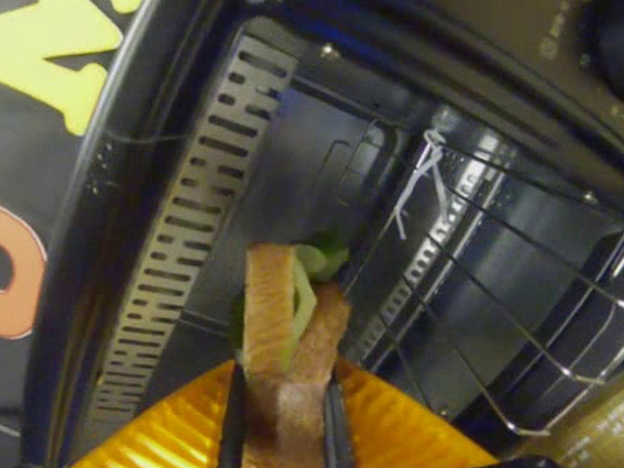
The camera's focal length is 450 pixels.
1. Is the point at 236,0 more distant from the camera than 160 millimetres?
no
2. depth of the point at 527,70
84 millimetres
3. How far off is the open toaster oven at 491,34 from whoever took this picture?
79 millimetres
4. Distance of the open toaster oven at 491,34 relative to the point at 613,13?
36 millimetres
